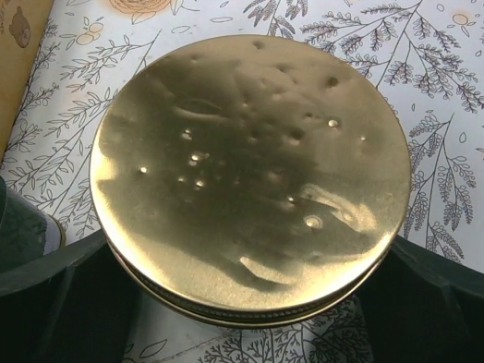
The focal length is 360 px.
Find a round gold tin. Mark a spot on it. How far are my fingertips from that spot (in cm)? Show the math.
Where the fingertips would meet: at (248, 219), depth ≈ 14.9 cm
Round gold tin: at (251, 165), depth ≈ 9.0 cm
Forward = object depth - fingertip depth = 9.0 - 14.9 = -5.9 cm
Right of the fingertips ≈ 0.1 cm
Down from the fingertips ≈ -2.1 cm
Total distance = √(forward² + right² + down²) = √((-5.9)² + 0.1² + (-2.1)²) = 6.3 cm
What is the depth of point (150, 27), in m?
0.208
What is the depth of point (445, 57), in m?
0.198
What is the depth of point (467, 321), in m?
0.066
